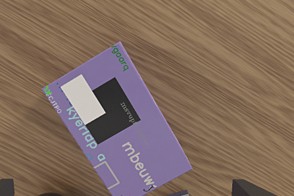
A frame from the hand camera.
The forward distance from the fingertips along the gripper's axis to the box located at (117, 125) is 8.4cm.
